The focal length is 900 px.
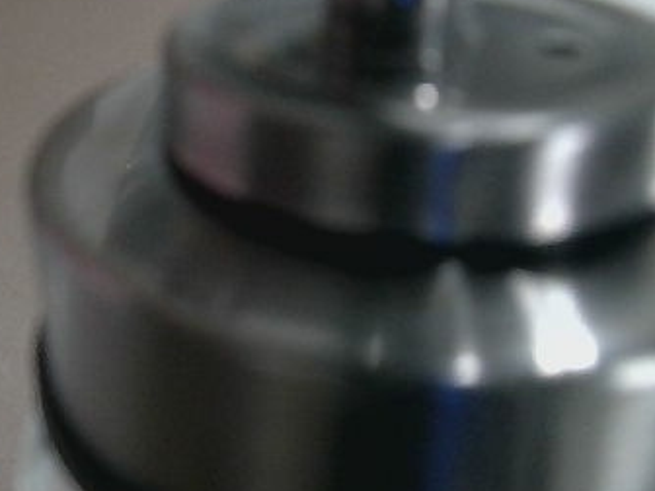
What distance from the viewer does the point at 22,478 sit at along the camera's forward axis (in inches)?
11.49

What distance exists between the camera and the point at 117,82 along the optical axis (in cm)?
41.1

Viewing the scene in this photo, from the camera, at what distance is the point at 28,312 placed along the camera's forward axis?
317mm

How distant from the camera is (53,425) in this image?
29.1 cm

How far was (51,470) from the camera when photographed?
11.12 inches

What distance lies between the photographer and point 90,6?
1.347ft

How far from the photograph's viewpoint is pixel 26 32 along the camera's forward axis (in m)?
0.360

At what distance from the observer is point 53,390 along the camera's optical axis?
0.295 meters

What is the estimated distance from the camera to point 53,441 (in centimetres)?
28.9

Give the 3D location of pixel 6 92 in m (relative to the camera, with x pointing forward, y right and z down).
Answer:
(0.338, -0.122, -0.058)
